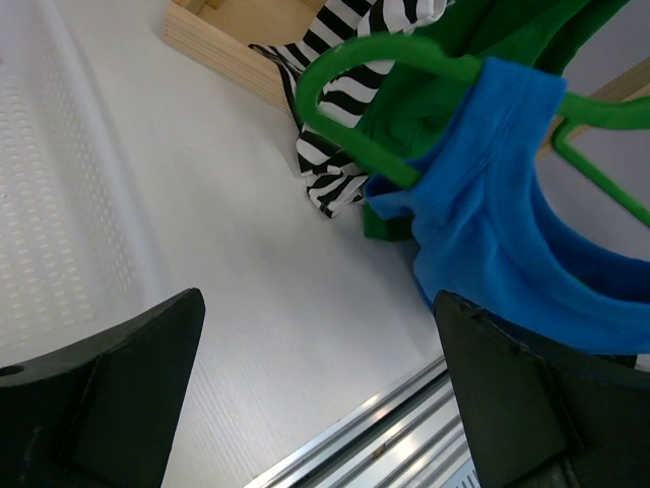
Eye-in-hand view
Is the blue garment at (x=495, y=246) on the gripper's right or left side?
Right.

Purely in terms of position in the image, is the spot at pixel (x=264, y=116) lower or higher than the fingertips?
Higher.

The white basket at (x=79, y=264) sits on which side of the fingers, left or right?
Left.

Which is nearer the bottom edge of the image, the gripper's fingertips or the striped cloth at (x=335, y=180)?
The gripper's fingertips.

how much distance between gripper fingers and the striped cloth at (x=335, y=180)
~38.3 cm.

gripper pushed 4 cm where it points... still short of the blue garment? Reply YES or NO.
YES.

